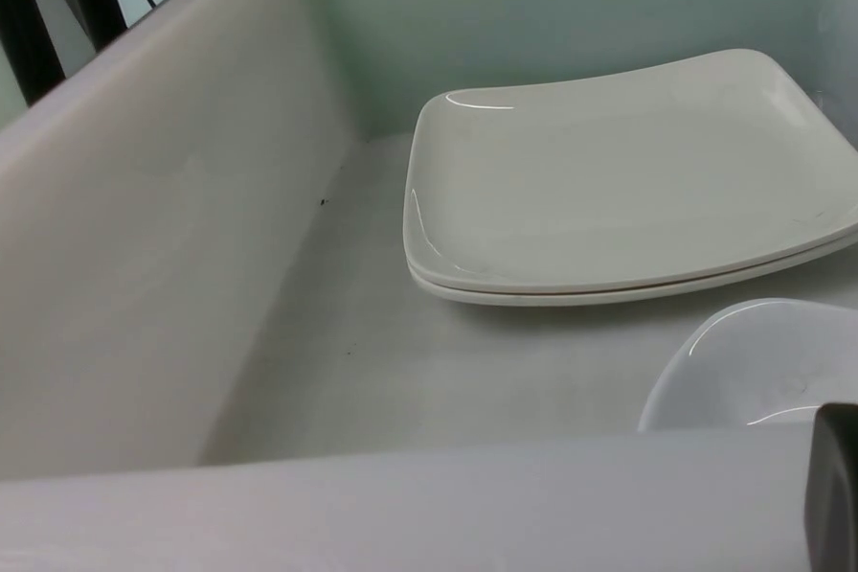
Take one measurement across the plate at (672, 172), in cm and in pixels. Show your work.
Actual size ≈ 23.4 cm
Edge pixels: (404, 211), (849, 144)
Size in the image = √((849 - 404)² + (211 - 144)²) = 450 px
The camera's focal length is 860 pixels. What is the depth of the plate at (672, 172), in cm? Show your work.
Distance from the camera = focal length × actual size / size in the image = 860 × 23.4 / 450 = 44.7 cm
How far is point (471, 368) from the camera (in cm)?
37.8
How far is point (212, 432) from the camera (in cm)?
36.2
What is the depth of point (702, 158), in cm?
49.7
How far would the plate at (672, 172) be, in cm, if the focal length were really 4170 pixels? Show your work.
Distance from the camera = focal length × actual size / size in the image = 4170 × 23.4 / 450 = 216.8 cm
